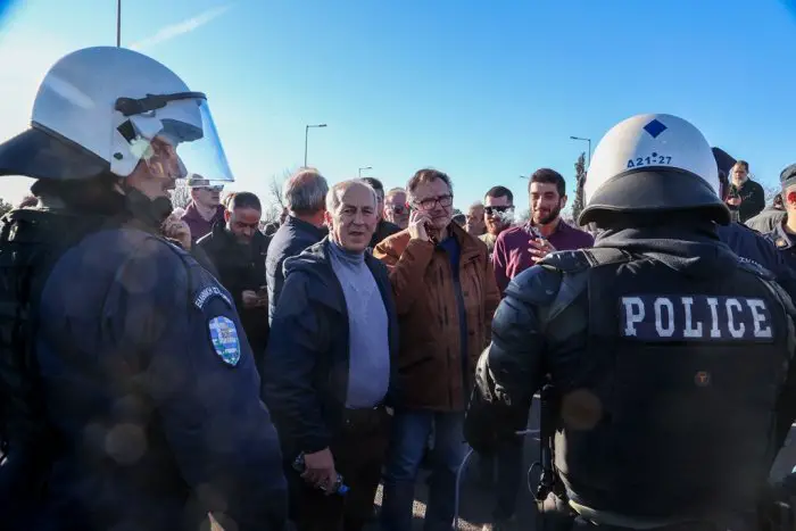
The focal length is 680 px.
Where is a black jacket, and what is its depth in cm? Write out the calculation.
Location: (315, 350)
Opposite edges: (292, 457), (326, 239)
Size in pixels = sqrt((326 - 292)^2 + (457 - 239)^2) = 221 px
Physical size ≈ 59.3 cm
Depth = focal length * physical size / size in pixels = 680 * 59.3 / 221 = 182.5 cm
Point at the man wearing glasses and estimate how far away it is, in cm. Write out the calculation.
Location: (497, 215)
Opposite edges: (490, 258), (503, 187)
Size in pixels = sqrt((503 - 490)^2 + (258 - 187)^2) = 72 px
Physical size ≈ 37.0 cm
Depth = focal length * physical size / size in pixels = 680 * 37.0 / 72 = 349.4 cm
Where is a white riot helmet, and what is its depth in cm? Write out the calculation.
Location: (653, 169)
Opposite edges: (588, 172), (716, 168)
Size in pixels = sqrt((716 - 588)^2 + (172 - 168)^2) = 128 px
Physical size ≈ 25.1 cm
Depth = focal length * physical size / size in pixels = 680 * 25.1 / 128 = 133.3 cm
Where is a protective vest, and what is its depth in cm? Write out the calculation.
Location: (672, 387)
Opposite edges: (652, 519), (688, 278)
Size in pixels = sqrt((688 - 652)^2 + (519 - 278)^2) = 244 px
Physical size ≈ 43.7 cm
Depth = focal length * physical size / size in pixels = 680 * 43.7 / 244 = 121.8 cm
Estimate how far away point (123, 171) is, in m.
1.183
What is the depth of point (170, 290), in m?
1.105
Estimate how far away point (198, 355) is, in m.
1.107
